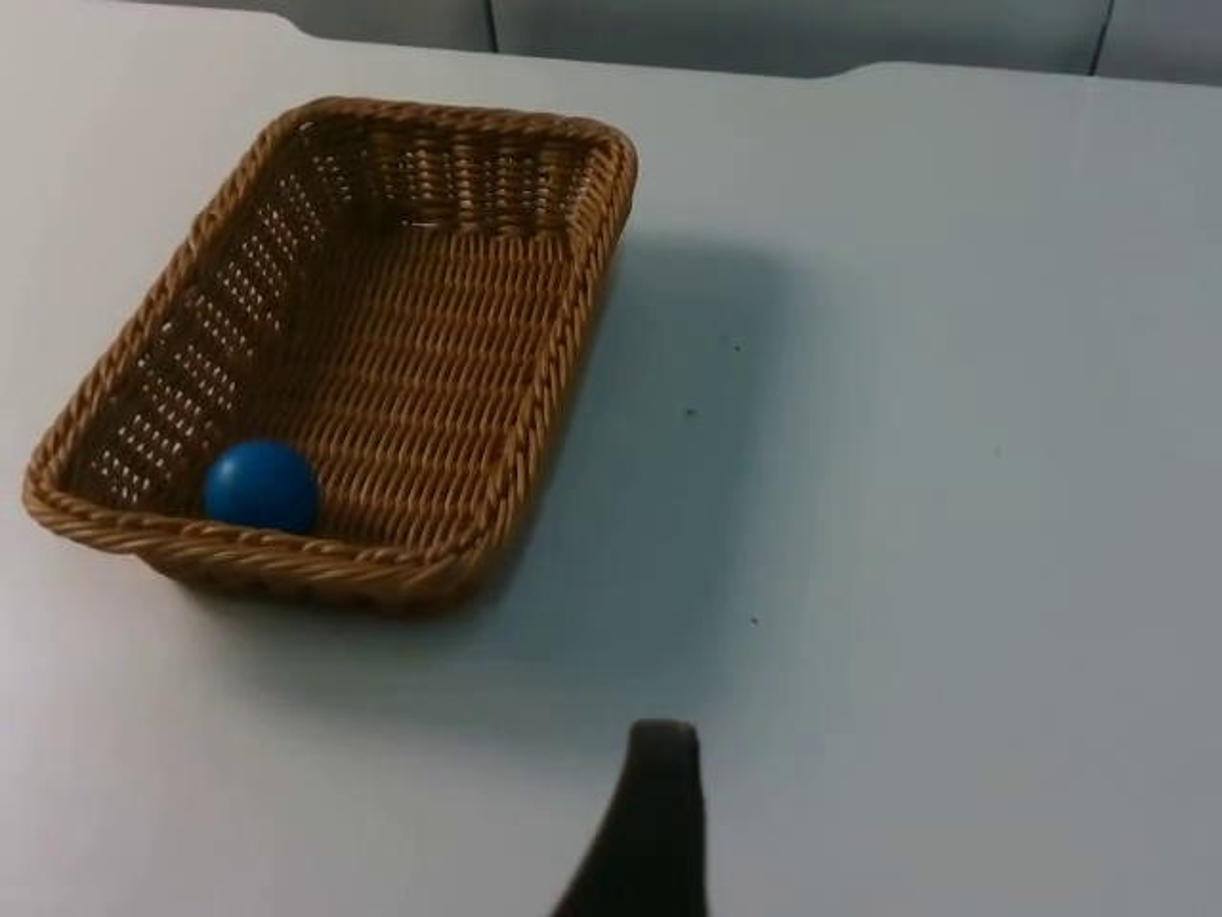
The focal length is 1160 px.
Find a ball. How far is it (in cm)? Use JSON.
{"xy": [260, 488], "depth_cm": 47.3}
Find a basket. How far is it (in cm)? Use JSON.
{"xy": [575, 325], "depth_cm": 50.0}
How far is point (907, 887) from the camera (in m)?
0.391
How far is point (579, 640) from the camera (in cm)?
46.3
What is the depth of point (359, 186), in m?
0.626
